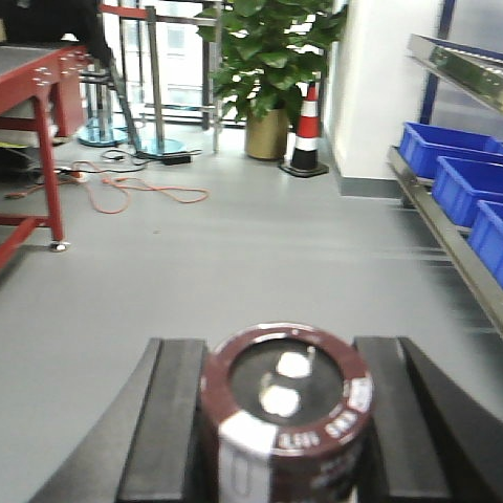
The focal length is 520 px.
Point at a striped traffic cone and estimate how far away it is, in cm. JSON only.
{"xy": [309, 130], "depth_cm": 292.9}
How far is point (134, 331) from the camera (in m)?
1.740
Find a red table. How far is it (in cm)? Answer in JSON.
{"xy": [6, 88], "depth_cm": 164.8}
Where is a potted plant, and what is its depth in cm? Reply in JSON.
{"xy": [269, 53], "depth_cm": 277.2}
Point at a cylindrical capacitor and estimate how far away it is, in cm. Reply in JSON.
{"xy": [284, 420], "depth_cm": 8.9}
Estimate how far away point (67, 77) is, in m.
2.075
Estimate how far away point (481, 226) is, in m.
1.649
